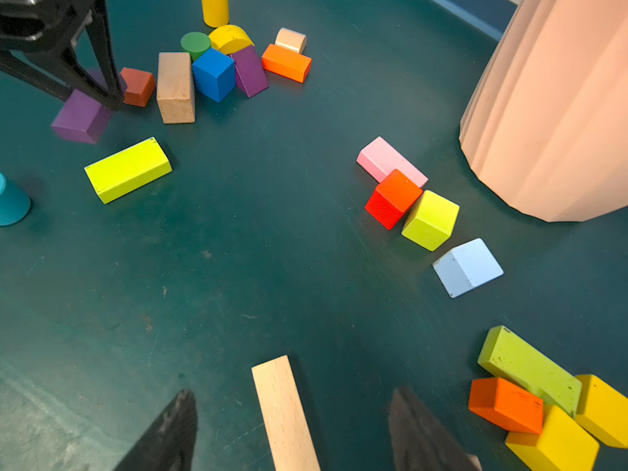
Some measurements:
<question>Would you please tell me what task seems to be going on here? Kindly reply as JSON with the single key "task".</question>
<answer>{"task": "picking up and moving coloured blocks"}</answer>
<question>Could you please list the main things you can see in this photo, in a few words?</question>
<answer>Colourful blocks, black grippers, dark green surface, pale pink ridged object</answer>
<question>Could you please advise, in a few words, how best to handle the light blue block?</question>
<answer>Grip gently on two opposite sides</answer>
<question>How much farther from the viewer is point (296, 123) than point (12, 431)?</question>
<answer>14.9 cm</answer>
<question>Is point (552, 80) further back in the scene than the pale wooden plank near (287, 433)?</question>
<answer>Yes</answer>
